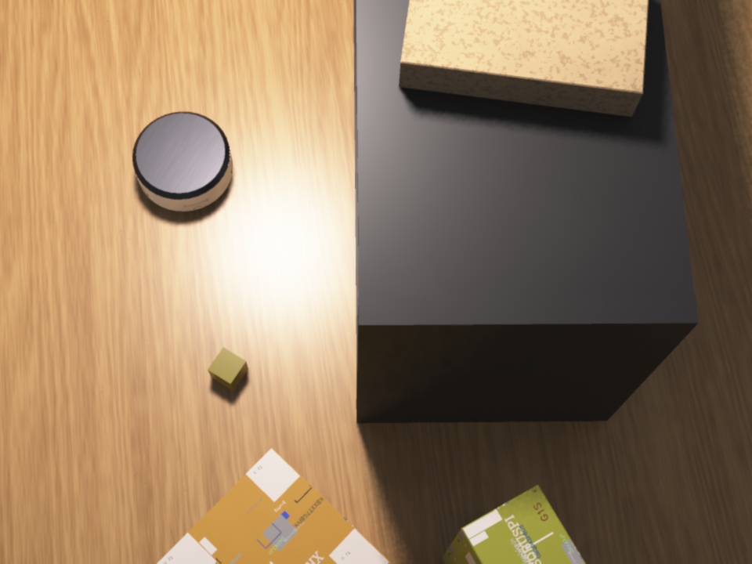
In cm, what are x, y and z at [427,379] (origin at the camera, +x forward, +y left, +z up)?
(82.0, -3.7, -7.0)

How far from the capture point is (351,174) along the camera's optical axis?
1.026 m

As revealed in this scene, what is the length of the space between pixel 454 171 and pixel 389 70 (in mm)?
84

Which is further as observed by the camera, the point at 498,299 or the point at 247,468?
the point at 247,468

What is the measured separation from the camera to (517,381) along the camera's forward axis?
82.7 cm

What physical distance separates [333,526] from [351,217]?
10.88 inches

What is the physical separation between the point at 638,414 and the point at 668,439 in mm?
31

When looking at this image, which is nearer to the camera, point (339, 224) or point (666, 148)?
point (666, 148)

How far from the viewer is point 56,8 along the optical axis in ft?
3.539

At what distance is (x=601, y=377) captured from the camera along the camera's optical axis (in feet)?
2.698

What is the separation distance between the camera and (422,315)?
0.701 meters

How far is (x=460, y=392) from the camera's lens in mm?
855

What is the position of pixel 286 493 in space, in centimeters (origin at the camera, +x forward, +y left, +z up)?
(90.0, 7.1, -16.7)

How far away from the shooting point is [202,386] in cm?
95.6

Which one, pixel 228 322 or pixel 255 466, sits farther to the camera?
pixel 228 322

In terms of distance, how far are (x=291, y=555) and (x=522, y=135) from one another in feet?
1.227

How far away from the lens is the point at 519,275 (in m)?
0.711
